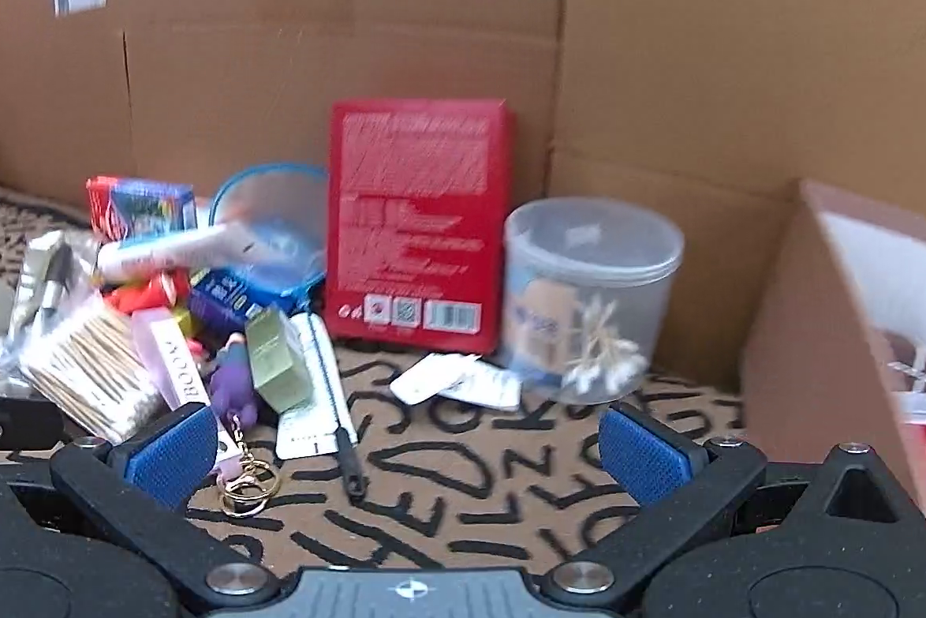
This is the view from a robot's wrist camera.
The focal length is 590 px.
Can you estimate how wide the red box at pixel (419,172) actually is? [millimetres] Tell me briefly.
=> Best guess: 100 mm.
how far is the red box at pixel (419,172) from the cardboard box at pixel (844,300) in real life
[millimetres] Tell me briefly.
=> About 221 mm.
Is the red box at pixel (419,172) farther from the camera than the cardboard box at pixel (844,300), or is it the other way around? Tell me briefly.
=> Probably the red box.
